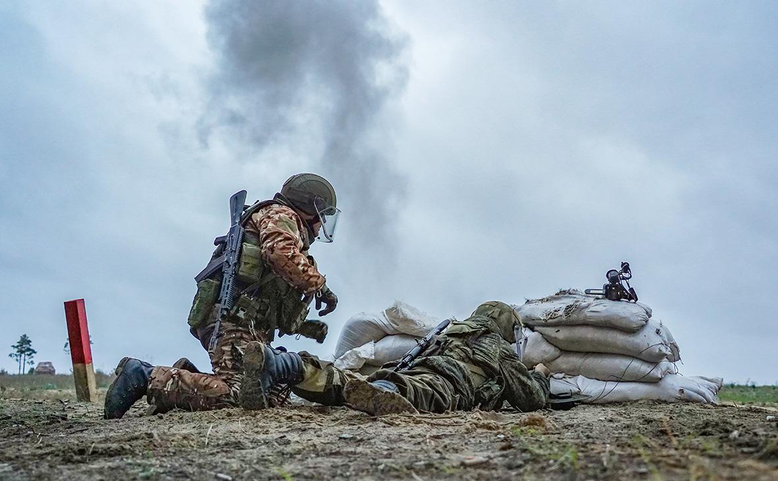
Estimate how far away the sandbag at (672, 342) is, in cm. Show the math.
Endpoints: (663, 324), (673, 362)
True span ≈ 32.8 cm
Apparent span = √((673 − 663)² + (362 − 324)²) = 39 px
Focal length ≈ 670 px
Distance = focal length × true span ÷ apparent span = 670 × 32.8 ÷ 39 = 563.5 cm
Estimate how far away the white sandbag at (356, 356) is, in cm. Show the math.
Endpoints: (336, 367), (374, 342)
True span ≈ 39.2 cm
Apparent span = √((374 − 336)² + (367 − 342)²) = 45 px
Distance = focal length × true span ÷ apparent span = 670 × 39.2 ÷ 45 = 583.6 cm
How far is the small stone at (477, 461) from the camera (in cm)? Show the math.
Endpoints: (460, 463), (489, 459)
True span ≈ 8.0 cm
Apparent span = √((489 − 460)² + (463 − 459)²) = 29 px
Distance = focal length × true span ÷ apparent span = 670 × 8.0 ÷ 29 = 184.8 cm
